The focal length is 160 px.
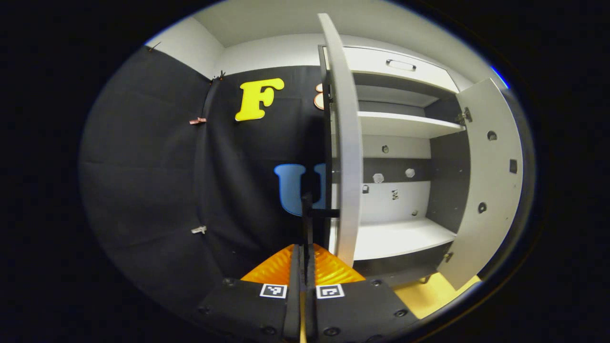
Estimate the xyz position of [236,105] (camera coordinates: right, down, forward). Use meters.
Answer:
(-0.406, -0.456, 0.762)

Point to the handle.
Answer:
(307, 216)

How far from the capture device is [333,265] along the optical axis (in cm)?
8.8

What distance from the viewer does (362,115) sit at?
33.8 centimetres

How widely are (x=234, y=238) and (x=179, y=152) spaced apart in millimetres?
658

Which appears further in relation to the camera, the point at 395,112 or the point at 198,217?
the point at 198,217

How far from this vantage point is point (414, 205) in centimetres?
59.4

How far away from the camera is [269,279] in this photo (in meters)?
0.069

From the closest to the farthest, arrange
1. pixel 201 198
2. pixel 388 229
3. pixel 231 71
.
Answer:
1. pixel 388 229
2. pixel 201 198
3. pixel 231 71

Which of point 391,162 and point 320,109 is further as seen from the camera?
point 320,109

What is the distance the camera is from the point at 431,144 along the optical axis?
538 millimetres

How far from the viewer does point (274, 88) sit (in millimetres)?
765

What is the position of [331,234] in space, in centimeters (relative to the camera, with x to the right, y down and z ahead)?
(7.0, 17.9, 36.0)

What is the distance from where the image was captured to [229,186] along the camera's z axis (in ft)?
2.551

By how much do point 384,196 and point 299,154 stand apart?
48.1 centimetres

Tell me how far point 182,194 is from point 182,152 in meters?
0.250

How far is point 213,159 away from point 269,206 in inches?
17.33

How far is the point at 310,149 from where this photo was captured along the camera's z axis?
769 mm
